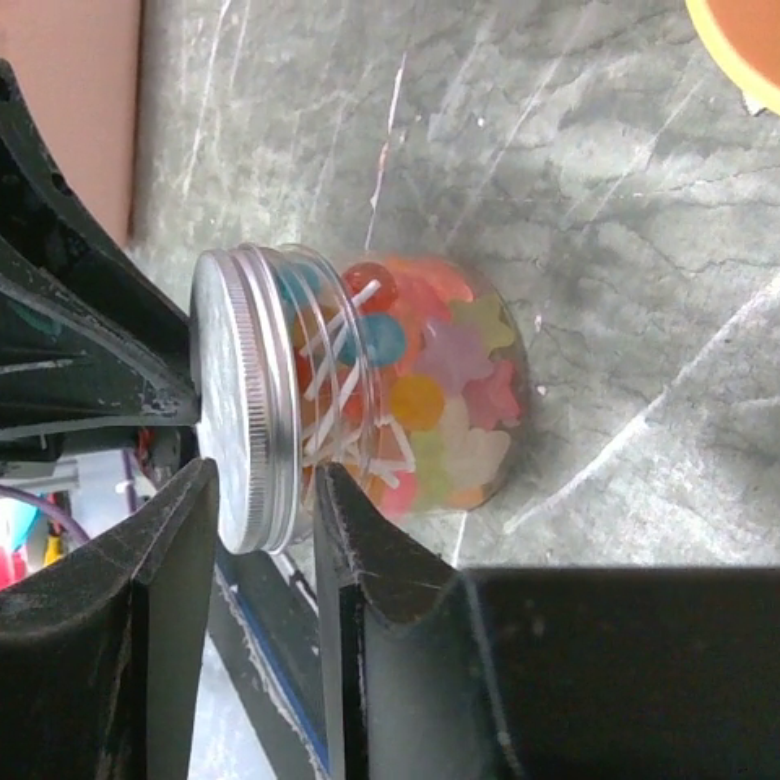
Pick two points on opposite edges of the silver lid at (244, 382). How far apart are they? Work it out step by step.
Physical size: about 7.4 cm
Opposite edges: (236, 249), (256, 549)
Size in pixels = sqrt((256 - 236)^2 + (549 - 249)^2) = 301 px
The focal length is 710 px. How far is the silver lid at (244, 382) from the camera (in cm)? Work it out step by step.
Distance from the camera = focal length * physical size / size in pixels = 710 * 7.4 / 301 = 17.5 cm
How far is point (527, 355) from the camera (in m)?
0.186
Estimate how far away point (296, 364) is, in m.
0.160
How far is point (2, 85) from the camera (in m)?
0.223
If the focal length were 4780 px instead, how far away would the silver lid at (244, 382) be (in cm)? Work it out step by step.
Distance from the camera = focal length * physical size / size in pixels = 4780 * 7.4 / 301 = 117.5 cm
